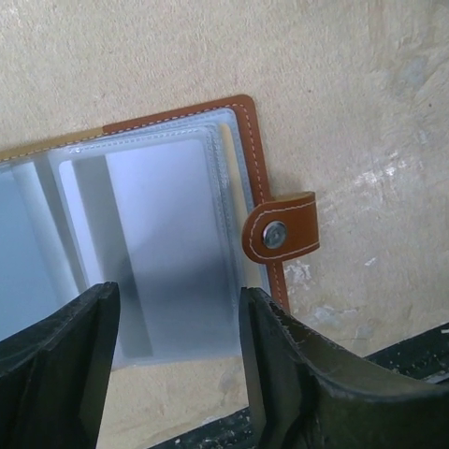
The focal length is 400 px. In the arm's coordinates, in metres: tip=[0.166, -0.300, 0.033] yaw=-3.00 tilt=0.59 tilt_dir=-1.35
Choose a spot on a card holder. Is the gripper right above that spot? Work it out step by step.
Card holder: at (131, 203)
Going straight down, the gripper lands at: (183, 275)
Gap right in the image ~ -0.020 m
Gap up in the image ~ 0.030 m
Image right, in the arm's axes = (cos(yaw), sin(yaw)) = (cos(-3.00), sin(-3.00)) = (-0.990, -0.141)
Image up, in the arm's axes = (-sin(yaw), cos(yaw)) = (0.141, -0.990)
Move = gap right * image right + gap up * image up = -0.020 * (-0.990, -0.141) + 0.030 * (0.141, -0.990) = (0.024, -0.027) m
New position = tip + move = (0.166, -0.300) + (0.024, -0.027) = (0.190, -0.327) m
Length of the move = sqrt(0.024**2 + (-0.027)**2) = 0.036 m
Lined up (within 0.02 m)? 0.036 >= 0.02, so no
